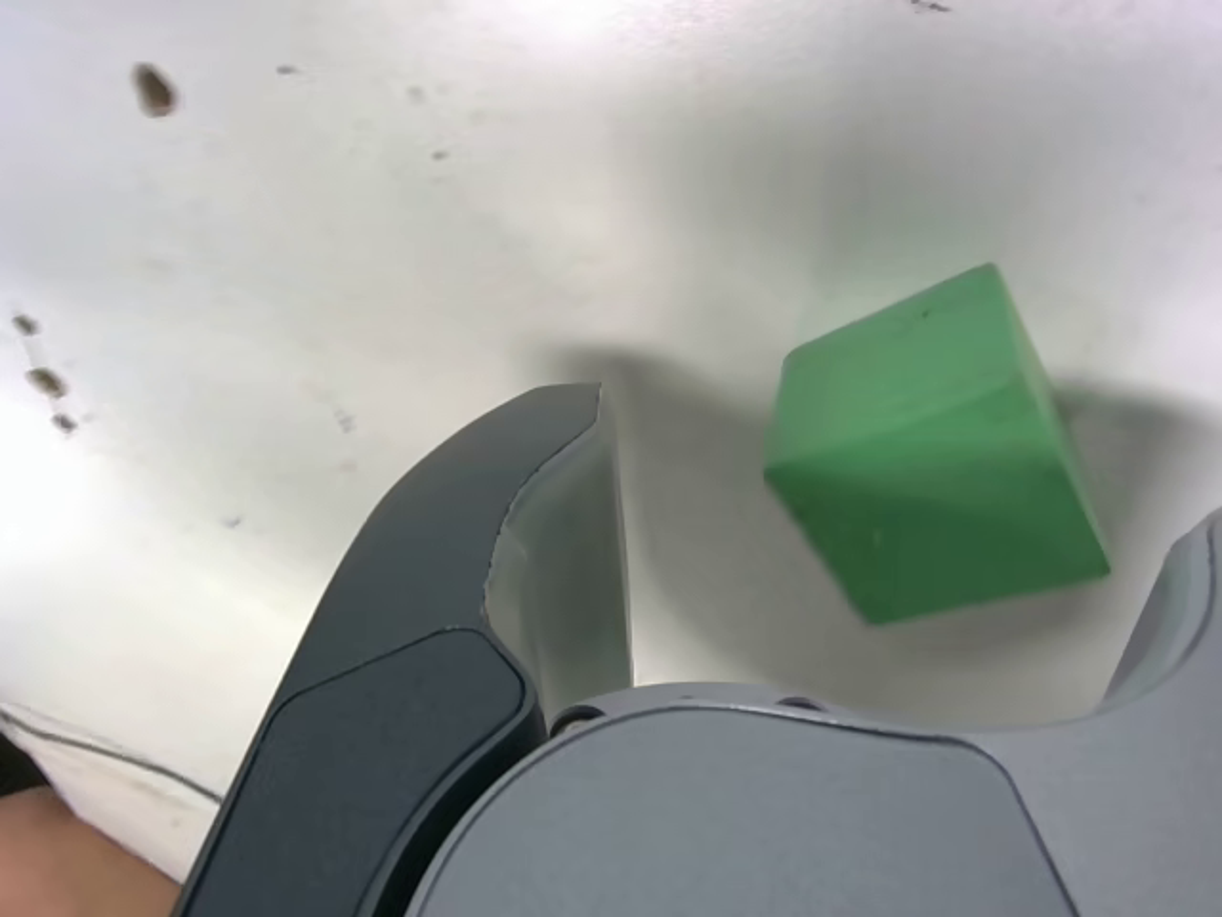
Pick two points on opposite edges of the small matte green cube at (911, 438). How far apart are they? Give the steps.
Real span ≈ 5.2 cm
Edges: (859, 322), (984, 601)
Apparent span = sqrt((984 - 859)^2 + (601 - 322)^2) = 306 px
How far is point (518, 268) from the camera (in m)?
0.154
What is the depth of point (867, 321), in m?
0.137
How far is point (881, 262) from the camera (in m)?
0.133
